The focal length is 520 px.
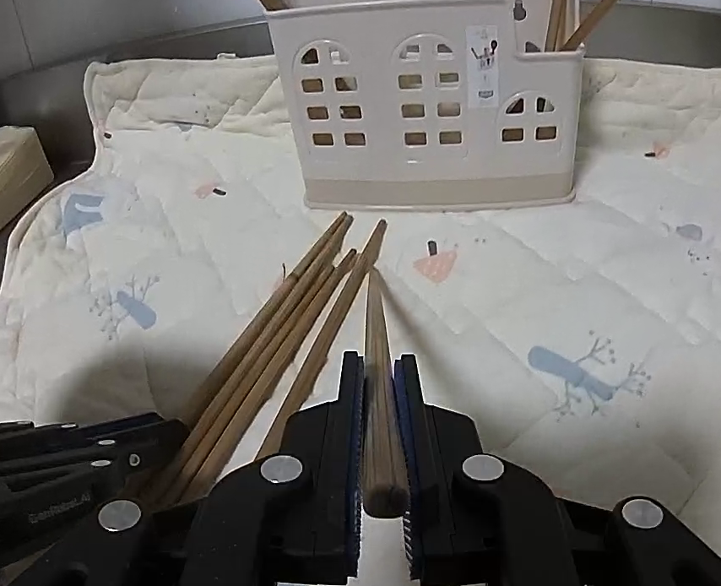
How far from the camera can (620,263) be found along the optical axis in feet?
0.912

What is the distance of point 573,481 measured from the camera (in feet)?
0.620

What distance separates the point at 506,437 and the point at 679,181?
0.829 ft

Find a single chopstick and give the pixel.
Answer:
(377, 331)

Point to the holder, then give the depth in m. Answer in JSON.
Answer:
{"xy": [423, 105], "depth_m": 0.294}

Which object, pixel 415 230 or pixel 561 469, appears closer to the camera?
pixel 561 469

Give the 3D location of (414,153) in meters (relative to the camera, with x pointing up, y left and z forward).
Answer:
(0.088, -0.034, 0.318)

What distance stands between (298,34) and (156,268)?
179mm

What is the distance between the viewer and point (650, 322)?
0.241m

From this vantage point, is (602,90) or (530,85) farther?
(602,90)

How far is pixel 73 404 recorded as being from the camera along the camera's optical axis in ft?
0.828

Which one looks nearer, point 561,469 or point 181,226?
point 561,469

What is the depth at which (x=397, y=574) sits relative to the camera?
0.569 ft

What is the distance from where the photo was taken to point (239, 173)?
0.414m

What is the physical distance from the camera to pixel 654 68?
0.349 meters

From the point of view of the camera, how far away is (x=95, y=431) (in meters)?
0.198

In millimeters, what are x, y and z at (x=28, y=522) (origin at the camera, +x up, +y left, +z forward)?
(-68, 95, 117)

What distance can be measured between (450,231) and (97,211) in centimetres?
28.6

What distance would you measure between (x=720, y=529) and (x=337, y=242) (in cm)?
26.5
